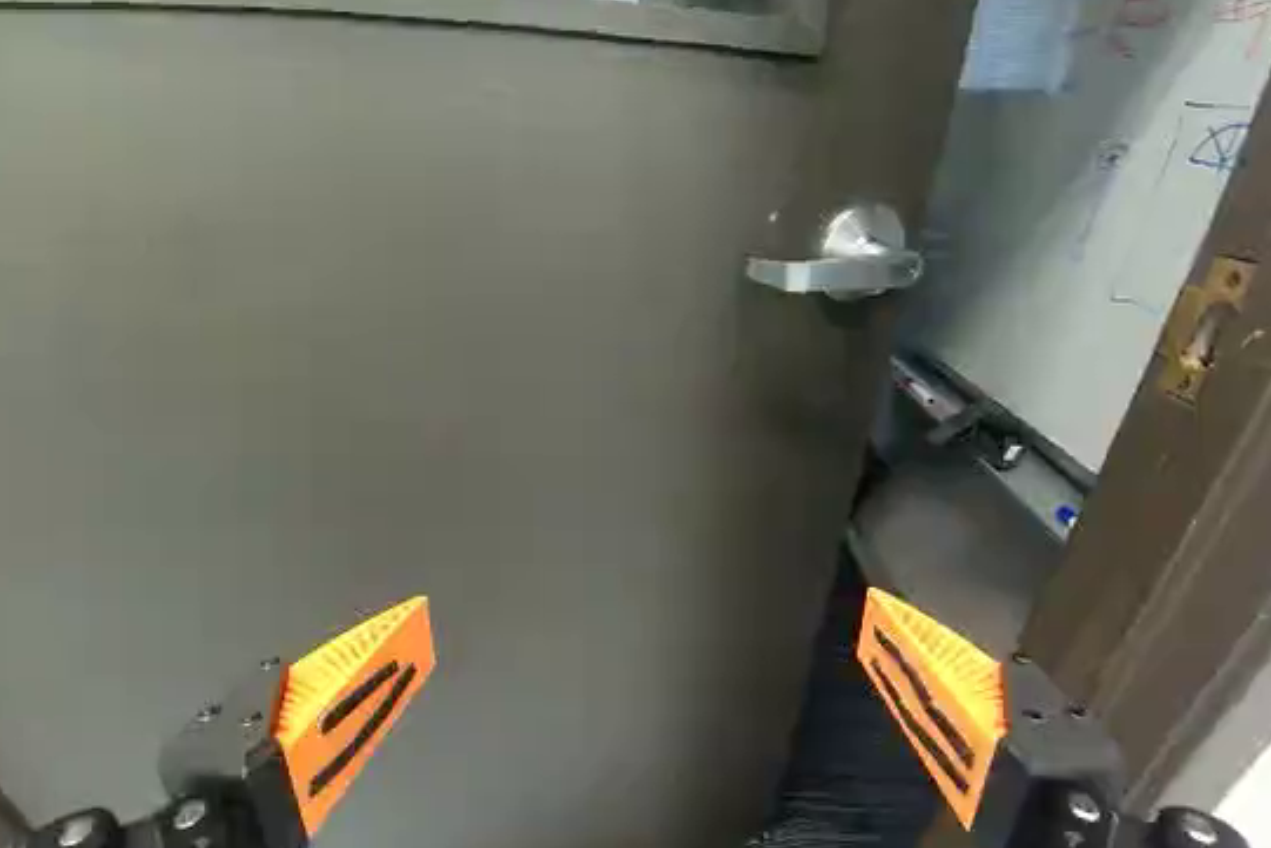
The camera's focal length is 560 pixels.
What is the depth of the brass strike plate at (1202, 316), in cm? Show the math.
True span ≈ 6.9 cm
Endpoints: (1165, 391), (1232, 259)
Span in the image = √((1232 - 1165)² + (391 - 259)²) = 148 px
Distance from the camera = focal length · true span / span in the image = 560 · 6.9 / 148 = 26.1 cm
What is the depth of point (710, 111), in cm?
41.7
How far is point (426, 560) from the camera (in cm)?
52.6
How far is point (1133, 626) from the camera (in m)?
0.30
